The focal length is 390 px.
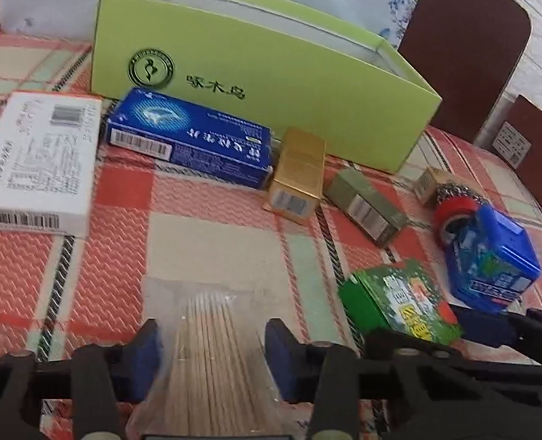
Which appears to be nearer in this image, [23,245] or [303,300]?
[23,245]

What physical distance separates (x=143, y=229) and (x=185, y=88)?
0.132 metres

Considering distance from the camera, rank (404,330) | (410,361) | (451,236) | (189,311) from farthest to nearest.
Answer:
(451,236) → (404,330) → (189,311) → (410,361)

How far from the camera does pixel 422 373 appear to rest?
0.091 metres

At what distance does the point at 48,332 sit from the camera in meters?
0.142

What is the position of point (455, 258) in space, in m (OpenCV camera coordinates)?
(0.144, 0.028, 0.280)

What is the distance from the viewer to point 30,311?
14.4 centimetres

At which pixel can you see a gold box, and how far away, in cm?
(298, 176), 24.8 cm

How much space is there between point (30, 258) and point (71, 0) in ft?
1.090

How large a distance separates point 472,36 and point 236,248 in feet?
1.527

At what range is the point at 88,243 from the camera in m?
0.183

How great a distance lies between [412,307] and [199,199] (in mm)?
141

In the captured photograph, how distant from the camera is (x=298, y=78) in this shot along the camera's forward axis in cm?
28.2

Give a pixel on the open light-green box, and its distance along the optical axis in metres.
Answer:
[258, 66], 0.274 metres

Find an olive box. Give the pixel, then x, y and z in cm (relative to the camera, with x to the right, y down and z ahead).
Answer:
(366,205), at (6.7, -1.0, 26.7)

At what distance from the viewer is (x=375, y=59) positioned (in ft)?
1.372

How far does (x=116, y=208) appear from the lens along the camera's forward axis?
0.679 ft

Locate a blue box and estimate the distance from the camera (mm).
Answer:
(190, 137), 247 mm

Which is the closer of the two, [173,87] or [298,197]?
[298,197]

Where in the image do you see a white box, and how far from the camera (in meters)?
(37,160), 0.183 meters

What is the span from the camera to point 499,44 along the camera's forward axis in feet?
1.504

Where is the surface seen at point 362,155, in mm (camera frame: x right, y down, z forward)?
(82, -56, 337)
